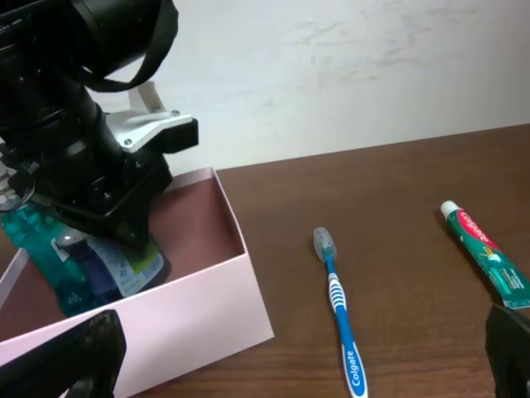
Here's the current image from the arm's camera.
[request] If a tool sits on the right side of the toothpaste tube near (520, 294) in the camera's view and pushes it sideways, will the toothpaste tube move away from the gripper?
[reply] No.
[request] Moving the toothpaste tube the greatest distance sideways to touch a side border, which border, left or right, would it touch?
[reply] Left.
